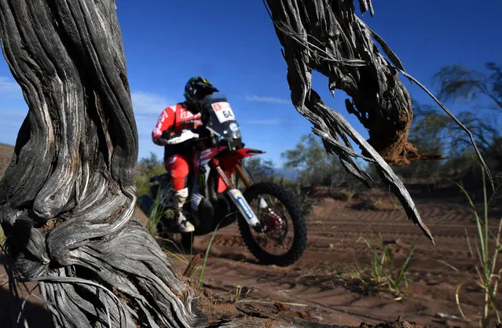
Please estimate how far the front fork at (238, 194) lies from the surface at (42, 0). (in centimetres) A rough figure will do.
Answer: 263 cm
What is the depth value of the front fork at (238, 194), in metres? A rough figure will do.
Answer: 4.87 m
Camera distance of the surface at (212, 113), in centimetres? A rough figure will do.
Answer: 514 cm
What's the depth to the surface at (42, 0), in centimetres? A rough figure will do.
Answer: 256 cm
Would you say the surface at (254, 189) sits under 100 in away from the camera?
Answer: no
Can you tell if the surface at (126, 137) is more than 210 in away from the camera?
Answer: no
